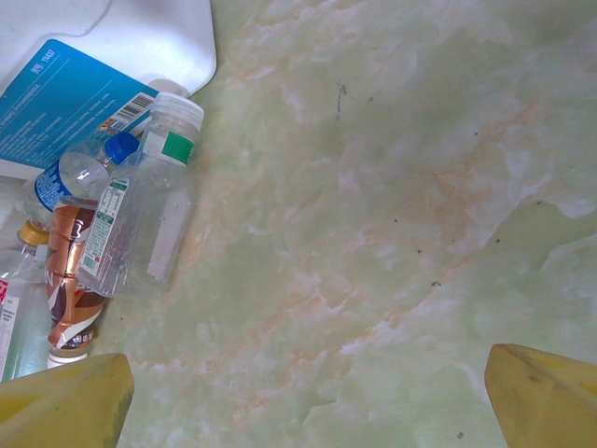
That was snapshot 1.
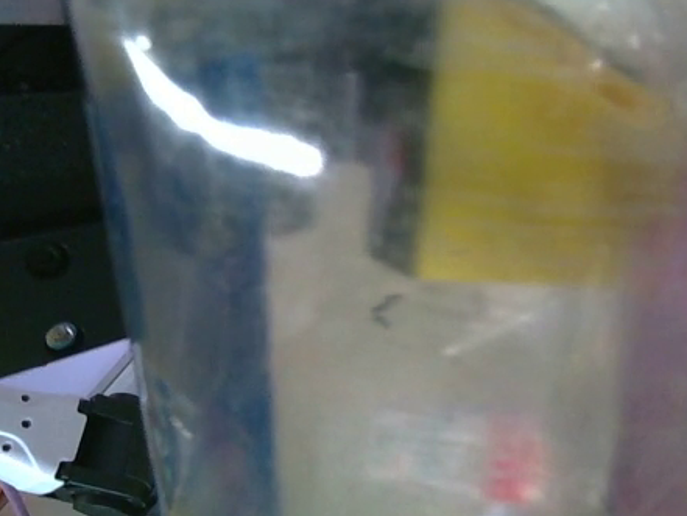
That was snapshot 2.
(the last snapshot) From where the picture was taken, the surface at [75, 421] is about forty-five centimetres away.
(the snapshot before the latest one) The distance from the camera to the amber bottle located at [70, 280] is thirty-one centimetres.
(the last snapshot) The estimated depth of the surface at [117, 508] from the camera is forty-five centimetres.
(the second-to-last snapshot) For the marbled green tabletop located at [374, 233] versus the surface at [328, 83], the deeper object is the surface at [328, 83].
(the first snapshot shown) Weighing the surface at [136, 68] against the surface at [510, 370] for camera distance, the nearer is the surface at [510, 370].
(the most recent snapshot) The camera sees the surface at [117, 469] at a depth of forty-five centimetres.
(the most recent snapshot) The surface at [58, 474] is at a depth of forty-three centimetres.
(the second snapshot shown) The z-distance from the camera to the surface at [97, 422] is forty-six centimetres.
